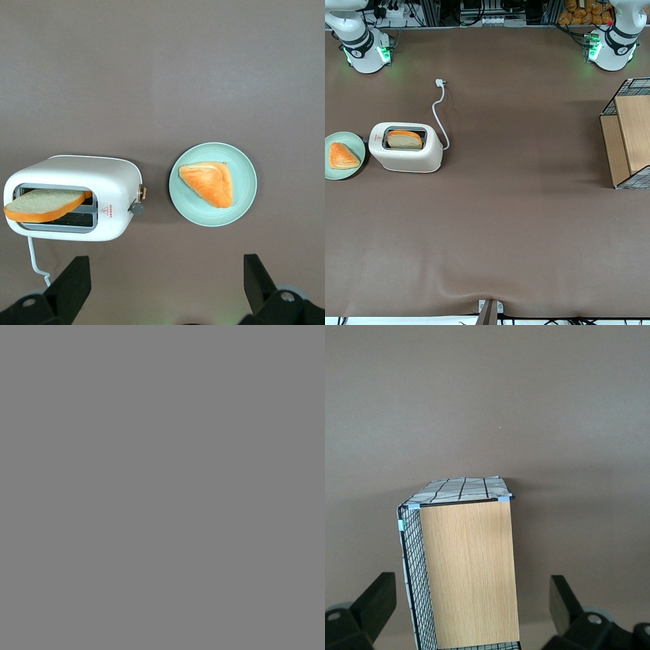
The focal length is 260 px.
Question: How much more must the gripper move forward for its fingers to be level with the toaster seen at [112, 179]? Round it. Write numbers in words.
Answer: Thirty-one centimetres.

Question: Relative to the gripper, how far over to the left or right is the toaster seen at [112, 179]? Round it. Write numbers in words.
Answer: Twelve centimetres left.

